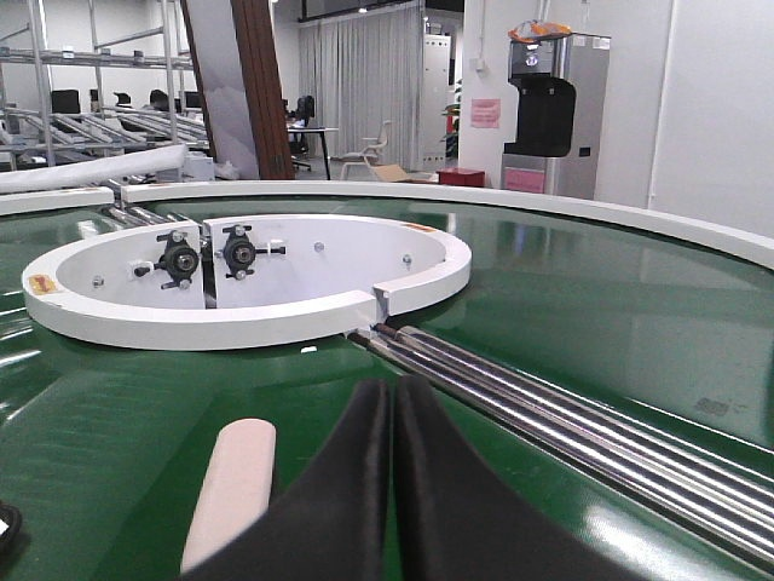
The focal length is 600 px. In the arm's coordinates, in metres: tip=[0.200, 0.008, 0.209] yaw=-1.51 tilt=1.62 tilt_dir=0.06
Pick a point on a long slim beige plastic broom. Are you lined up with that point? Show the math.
Long slim beige plastic broom: at (230, 492)
Where the gripper would land if lowered vertically: below the image
Gap right in the image ≈ -0.079 m
Gap up in the image ≈ 0.167 m
Image right, in the arm's axes = (cos(yaw), sin(yaw)) = (cos(-1.51), sin(-1.51)) = (0.061, -0.998)
Image up, in the arm's axes = (-sin(yaw), cos(yaw)) = (0.998, 0.061)
Move = gap right × image right + gap up × image up = -0.079 × (0.061, -0.998) + 0.167 × (0.998, 0.061) = (0.162, 0.089) m
Target = tip + move = (0.200, 0.008) + (0.162, 0.089) = (0.362, 0.097) m
Length of the move = √(0.162² + 0.089²) = 0.185 m
Lined up (within 0.02 m)? 0.185 ≥ 0.02, so no
